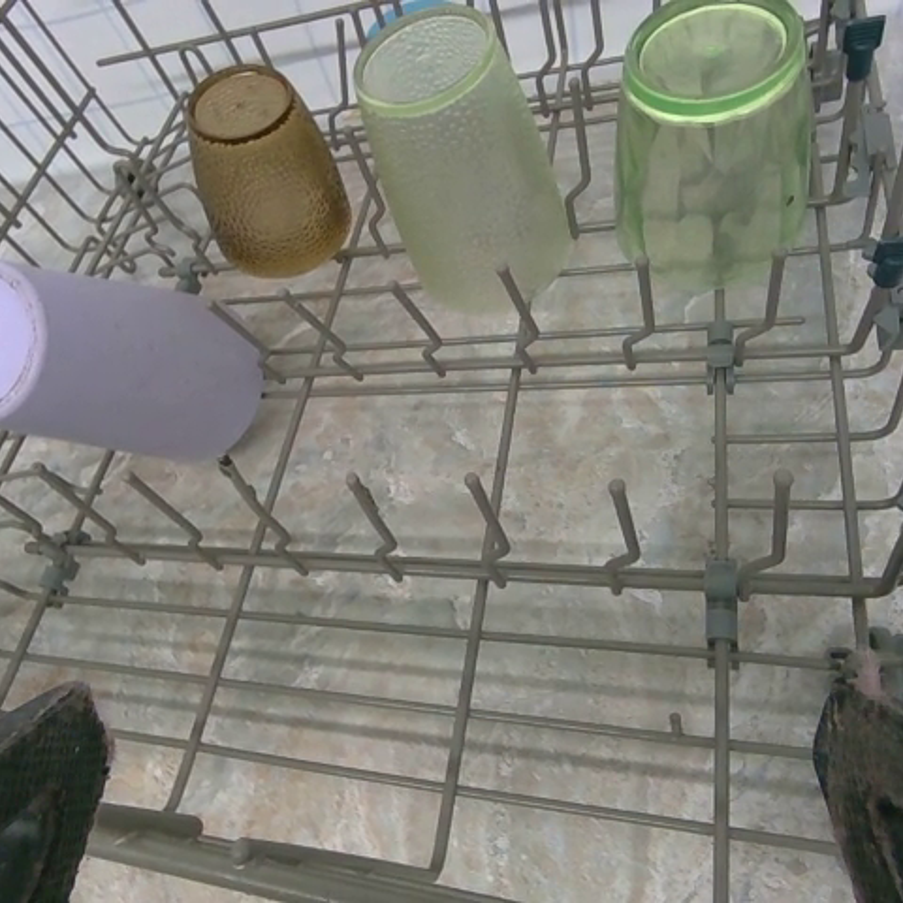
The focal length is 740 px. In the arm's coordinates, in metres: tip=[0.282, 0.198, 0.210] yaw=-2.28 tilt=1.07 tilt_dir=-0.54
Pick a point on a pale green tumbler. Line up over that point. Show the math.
Pale green tumbler: pixel (456, 142)
Going straight down, the gripper lands at: (629, 859)
Error right in the image ≈ -0.019 m
Error up in the image ≈ 0.228 m
Image right, in the arm's axes = (cos(yaw), sin(yaw)) = (cos(-2.28), sin(-2.28)) = (-0.651, -0.759)
Image up, in the arm's axes = (-sin(yaw), cos(yaw)) = (0.759, -0.651)
Move = error right × image right + error up × image up = -0.019 × (-0.651, -0.759) + 0.228 × (0.759, -0.651) = (0.185, -0.134) m
Target = tip + move = (0.282, 0.198) + (0.185, -0.134) = (0.467, 0.064) m
Length of the move = √(0.185² + (-0.134)²) = 0.228 m
Already lined up (within 0.02 m)? 0.228 ≥ 0.02, so no
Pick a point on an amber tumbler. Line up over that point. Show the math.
Amber tumbler: pixel (271, 189)
Going straight down, the gripper lands at: (629, 859)
Error right in the image ≈ -0.114 m
Error up in the image ≈ 0.265 m
Image right, in the arm's axes = (cos(yaw), sin(yaw)) = (cos(-2.28), sin(-2.28)) = (-0.651, -0.759)
Image up, in the arm's axes = (-sin(yaw), cos(yaw)) = (0.759, -0.651)
Move = error right × image right + error up × image up = -0.114 × (-0.651, -0.759) + 0.265 × (0.759, -0.651) = (0.275, -0.086) m
Target = tip + move = (0.282, 0.198) + (0.275, -0.086) = (0.557, 0.112) m
Length of the move = √(0.275² + (-0.086)²) = 0.288 m
Already lined up (within 0.02 m)? 0.288 ≥ 0.02, so no
